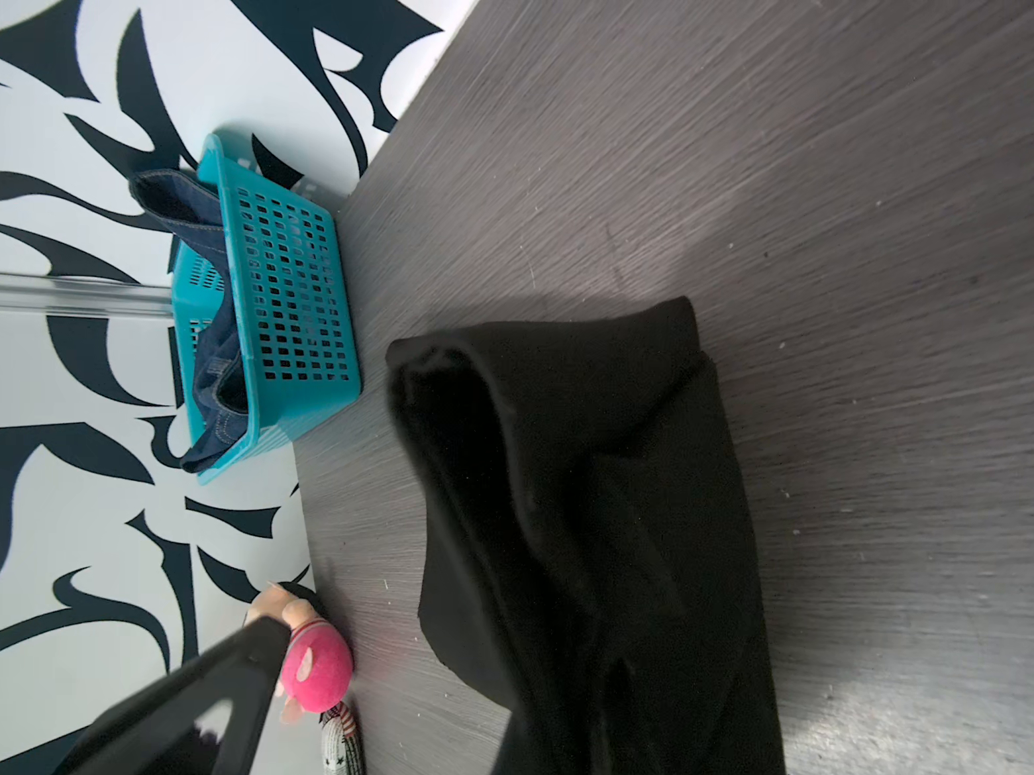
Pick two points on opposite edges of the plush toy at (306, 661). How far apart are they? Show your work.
Physical size: about 15.5 cm
Endpoints: (279, 585), (324, 711)
Apparent size = sqrt((324 - 279)^2 + (711 - 585)^2) = 134 px
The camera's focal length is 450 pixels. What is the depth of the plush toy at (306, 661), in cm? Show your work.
Depth = focal length * physical size / apparent size = 450 * 15.5 / 134 = 52.1 cm
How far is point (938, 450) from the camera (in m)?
0.151
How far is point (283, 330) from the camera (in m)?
0.402
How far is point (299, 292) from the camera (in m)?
0.424
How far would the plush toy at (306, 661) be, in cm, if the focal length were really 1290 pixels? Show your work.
Depth = focal length * physical size / apparent size = 1290 * 15.5 / 134 = 149.2 cm
